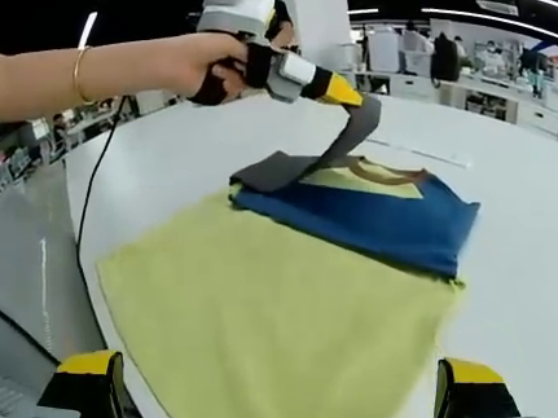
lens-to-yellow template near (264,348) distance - 0.189 m
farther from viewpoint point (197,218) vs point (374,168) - point (374,168)
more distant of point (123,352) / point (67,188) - point (67,188)
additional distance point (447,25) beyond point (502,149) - 3.566 m
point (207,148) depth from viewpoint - 0.655 m
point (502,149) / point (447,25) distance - 6.057 m
